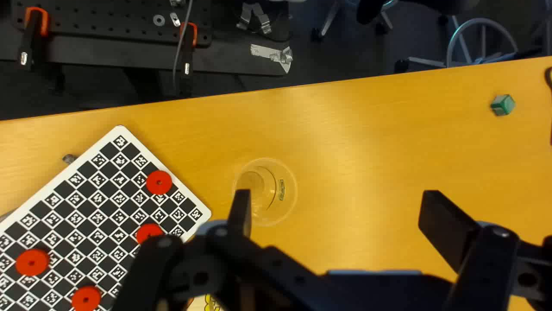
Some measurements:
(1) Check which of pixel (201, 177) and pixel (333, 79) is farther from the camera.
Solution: Pixel (333, 79).
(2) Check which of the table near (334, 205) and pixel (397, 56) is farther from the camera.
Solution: Pixel (397, 56).
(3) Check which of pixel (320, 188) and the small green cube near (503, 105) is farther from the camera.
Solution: The small green cube near (503, 105).
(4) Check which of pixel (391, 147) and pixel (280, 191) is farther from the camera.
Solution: Pixel (391, 147).
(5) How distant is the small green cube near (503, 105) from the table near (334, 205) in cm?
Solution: 43.3 cm.
